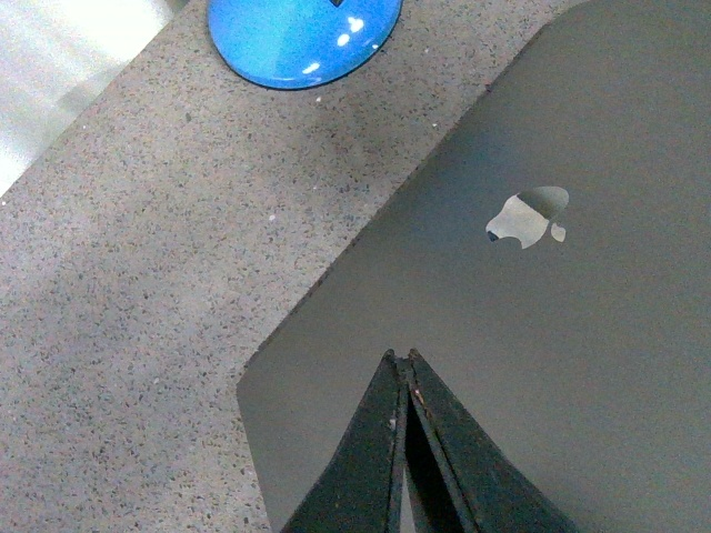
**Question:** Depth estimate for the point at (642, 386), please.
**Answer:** 7.8 inches.

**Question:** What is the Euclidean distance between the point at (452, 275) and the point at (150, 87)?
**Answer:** 10.0 inches.

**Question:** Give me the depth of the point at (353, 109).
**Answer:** 11.0 inches.

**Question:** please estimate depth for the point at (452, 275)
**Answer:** 9.2 inches.

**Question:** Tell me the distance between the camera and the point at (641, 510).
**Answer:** 7.3 inches.

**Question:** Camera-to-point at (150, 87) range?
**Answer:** 12.4 inches.

